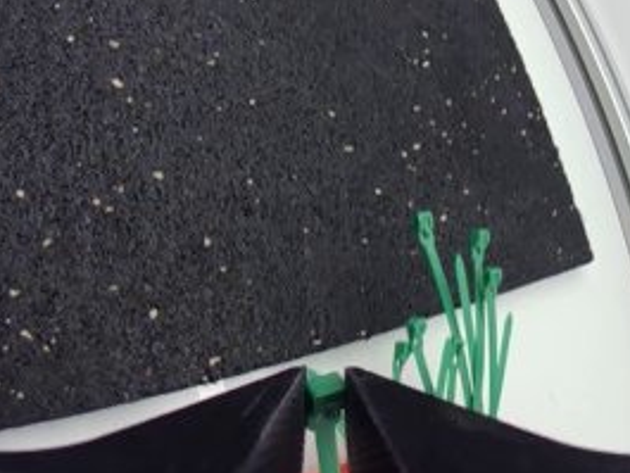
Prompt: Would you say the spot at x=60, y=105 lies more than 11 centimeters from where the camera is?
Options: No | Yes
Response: Yes

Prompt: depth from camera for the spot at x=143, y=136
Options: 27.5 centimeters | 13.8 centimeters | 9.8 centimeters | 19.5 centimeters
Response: 27.5 centimeters

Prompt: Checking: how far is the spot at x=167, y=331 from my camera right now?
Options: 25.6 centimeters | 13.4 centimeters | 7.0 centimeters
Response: 25.6 centimeters

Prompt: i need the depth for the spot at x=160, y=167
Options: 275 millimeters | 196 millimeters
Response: 275 millimeters

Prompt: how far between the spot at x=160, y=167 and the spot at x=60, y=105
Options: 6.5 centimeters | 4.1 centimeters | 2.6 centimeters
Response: 6.5 centimeters

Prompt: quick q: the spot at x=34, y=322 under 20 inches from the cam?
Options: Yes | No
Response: Yes

